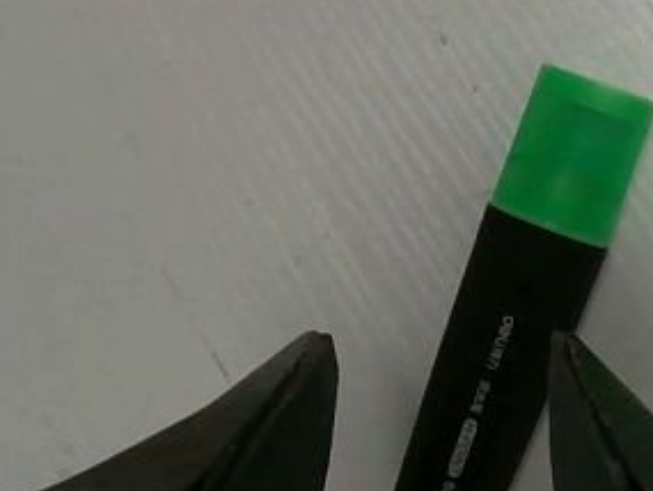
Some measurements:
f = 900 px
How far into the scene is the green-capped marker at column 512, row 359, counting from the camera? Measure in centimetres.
Somewhere near 19 cm.
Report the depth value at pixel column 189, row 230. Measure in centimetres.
The camera is 23 cm from pixel column 189, row 230.
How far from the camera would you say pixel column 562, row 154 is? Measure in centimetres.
18 cm, roughly.
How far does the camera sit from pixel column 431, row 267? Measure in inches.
8 in, roughly.
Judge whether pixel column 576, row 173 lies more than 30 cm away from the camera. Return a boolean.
false
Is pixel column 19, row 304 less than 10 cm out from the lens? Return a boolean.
false
